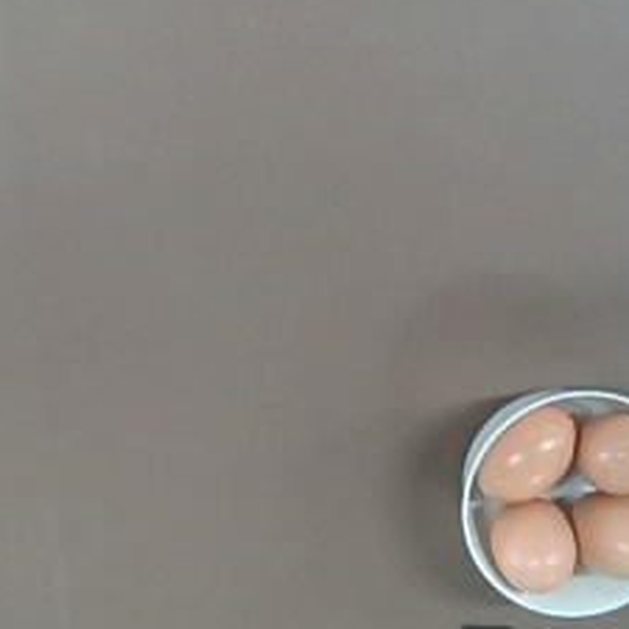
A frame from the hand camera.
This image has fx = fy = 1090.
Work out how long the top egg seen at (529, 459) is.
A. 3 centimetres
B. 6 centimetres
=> B
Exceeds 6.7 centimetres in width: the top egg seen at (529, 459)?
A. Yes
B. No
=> B
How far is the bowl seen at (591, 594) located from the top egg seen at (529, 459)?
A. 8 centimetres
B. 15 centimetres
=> A
